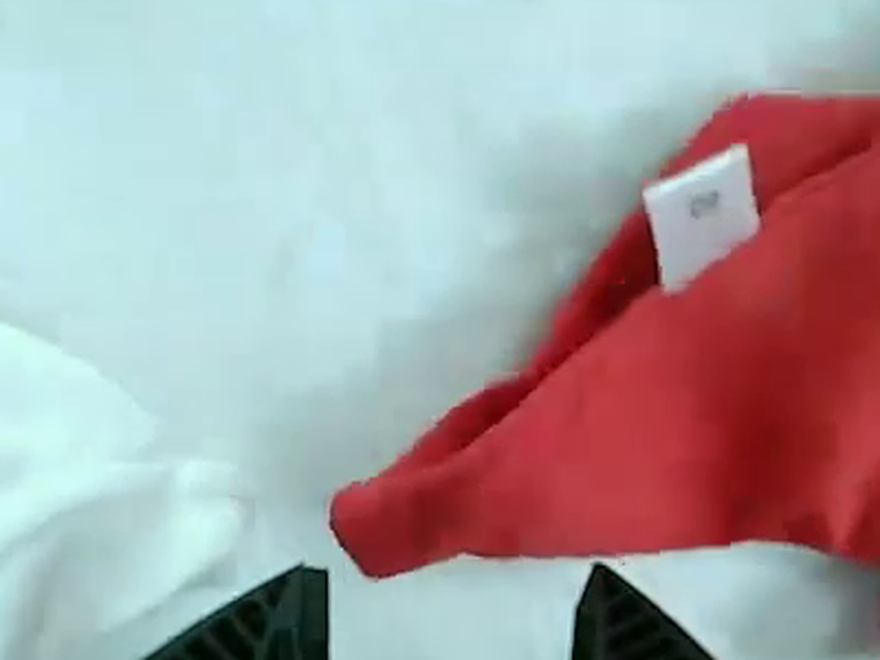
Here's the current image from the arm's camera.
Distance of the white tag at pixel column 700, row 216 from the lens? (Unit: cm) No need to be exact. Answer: 15 centimetres
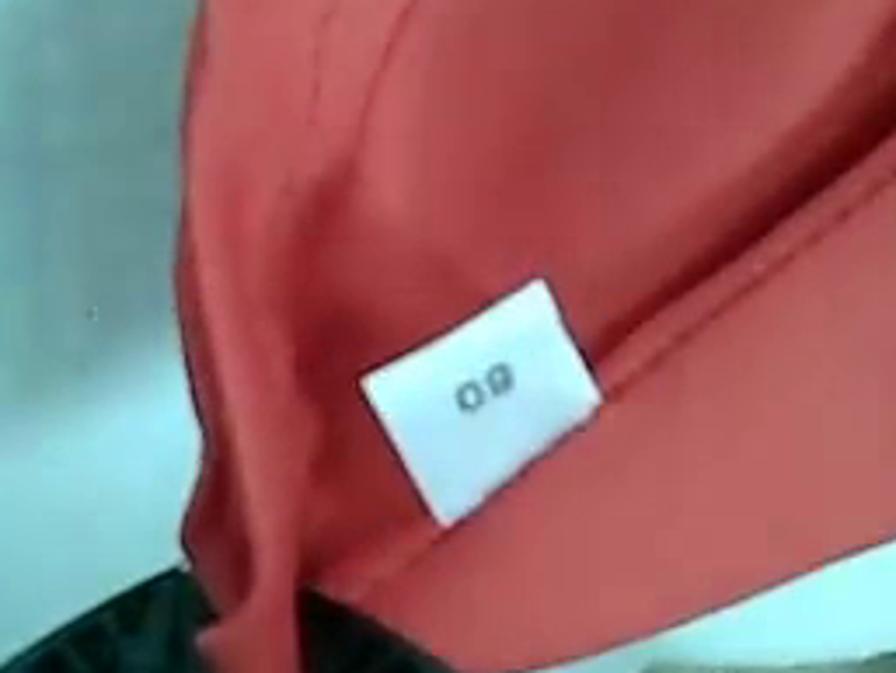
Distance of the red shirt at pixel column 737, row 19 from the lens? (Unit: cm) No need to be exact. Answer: 14 centimetres
